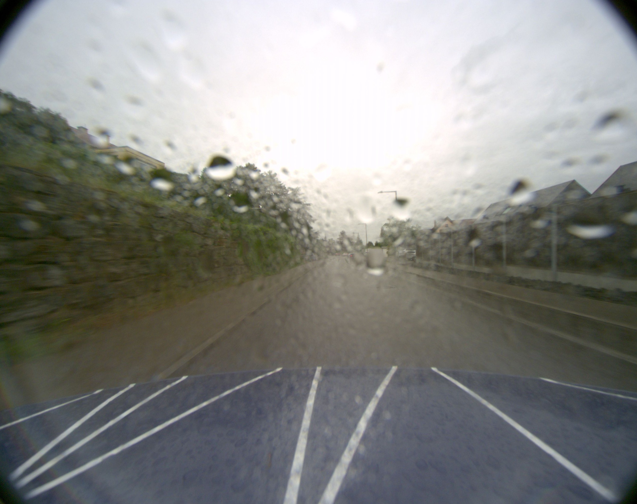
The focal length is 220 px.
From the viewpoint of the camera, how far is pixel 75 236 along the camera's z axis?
4.49m

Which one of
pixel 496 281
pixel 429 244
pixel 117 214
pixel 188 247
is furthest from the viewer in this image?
pixel 429 244

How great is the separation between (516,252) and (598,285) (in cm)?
329

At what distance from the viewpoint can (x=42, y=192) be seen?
4.29 m

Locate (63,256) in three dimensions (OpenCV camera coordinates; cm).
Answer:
(-481, 3, 420)

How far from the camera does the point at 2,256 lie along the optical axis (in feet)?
11.6

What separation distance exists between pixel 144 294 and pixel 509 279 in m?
13.8

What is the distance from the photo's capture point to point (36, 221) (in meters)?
3.99

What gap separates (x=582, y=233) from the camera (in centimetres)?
748

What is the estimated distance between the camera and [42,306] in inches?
145

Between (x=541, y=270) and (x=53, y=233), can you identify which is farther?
(x=541, y=270)

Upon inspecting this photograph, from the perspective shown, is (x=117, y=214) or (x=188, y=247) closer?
(x=117, y=214)

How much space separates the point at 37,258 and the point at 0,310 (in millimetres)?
970

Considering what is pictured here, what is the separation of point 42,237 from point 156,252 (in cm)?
246

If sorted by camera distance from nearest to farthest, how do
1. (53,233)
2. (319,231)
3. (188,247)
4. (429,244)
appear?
(53,233) → (188,247) → (429,244) → (319,231)

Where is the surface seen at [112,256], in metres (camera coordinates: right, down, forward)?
(-4.71, 0.04, 5.08)

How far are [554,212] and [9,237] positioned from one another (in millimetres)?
14660

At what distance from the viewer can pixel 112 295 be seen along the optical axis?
16.2 feet

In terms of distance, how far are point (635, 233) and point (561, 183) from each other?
31.9 meters

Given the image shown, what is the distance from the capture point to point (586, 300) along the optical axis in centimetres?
617

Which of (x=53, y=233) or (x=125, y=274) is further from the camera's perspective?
(x=125, y=274)

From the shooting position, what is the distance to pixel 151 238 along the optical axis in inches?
255

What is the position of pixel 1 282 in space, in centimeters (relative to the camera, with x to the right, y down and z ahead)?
(-469, 41, 330)
